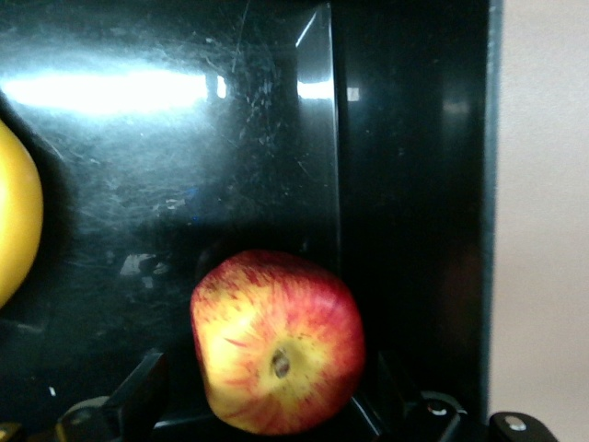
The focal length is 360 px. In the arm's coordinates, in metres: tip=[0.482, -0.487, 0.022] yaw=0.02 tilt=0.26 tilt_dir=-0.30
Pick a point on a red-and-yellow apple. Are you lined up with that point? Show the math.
Red-and-yellow apple: pixel (276, 342)
Spot straight below the gripper: (274, 359)
Gap right in the image ≈ -0.004 m
Gap up in the image ≈ 0.025 m
Image right, in the arm's axes = (cos(yaw), sin(yaw)) = (cos(0.02), sin(0.02)) = (1.000, 0.020)
Image up, in the arm's axes = (-sin(yaw), cos(yaw)) = (-0.020, 1.000)
Move = gap right × image right + gap up × image up = -0.004 × (1.000, 0.020) + 0.025 × (-0.020, 1.000) = (-0.005, 0.025) m
Goal = tip + move = (0.482, -0.487) + (-0.005, 0.025) = (0.477, -0.462) m
Distance to move = √((-0.005)² + 0.025²) = 0.025 m
Lined up (within 0.02 m)? 0.025 ≥ 0.02, so no
